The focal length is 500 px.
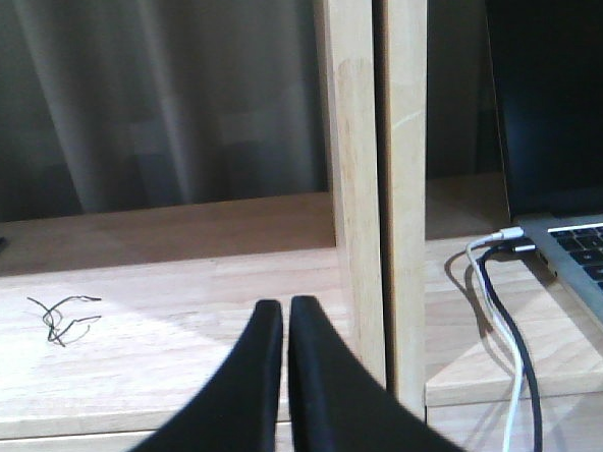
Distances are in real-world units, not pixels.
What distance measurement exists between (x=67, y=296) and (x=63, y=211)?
0.884 feet

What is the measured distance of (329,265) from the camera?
441mm

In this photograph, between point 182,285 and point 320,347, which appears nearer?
point 320,347

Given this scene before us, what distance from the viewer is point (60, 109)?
1.931ft

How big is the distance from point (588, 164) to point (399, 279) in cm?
27.5

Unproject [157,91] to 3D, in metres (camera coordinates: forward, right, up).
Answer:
(0.597, -0.173, 0.162)

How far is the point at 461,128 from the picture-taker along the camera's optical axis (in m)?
0.61

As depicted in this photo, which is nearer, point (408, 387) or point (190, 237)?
point (408, 387)

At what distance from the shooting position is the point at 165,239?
51.4cm

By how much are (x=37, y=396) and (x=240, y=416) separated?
0.33 m

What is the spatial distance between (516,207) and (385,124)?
0.865 ft

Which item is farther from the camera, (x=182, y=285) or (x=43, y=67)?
(x=43, y=67)

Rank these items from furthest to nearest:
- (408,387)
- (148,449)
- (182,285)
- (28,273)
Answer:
(28,273)
(182,285)
(408,387)
(148,449)

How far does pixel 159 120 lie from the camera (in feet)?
2.02

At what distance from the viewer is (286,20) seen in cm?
56.6

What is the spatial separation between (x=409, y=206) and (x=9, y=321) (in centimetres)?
34.5

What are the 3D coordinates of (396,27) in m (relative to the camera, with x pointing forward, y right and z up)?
(0.219, 0.041, 0.086)

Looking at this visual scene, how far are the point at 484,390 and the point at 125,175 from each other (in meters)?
0.50

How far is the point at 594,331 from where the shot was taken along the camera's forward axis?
340mm

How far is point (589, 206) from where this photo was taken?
0.45 m

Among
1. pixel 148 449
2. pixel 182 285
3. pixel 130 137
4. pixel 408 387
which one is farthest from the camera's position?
pixel 130 137

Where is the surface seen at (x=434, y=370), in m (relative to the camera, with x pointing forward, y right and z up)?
(0.329, 0.084, -0.091)

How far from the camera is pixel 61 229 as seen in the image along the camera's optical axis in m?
0.56
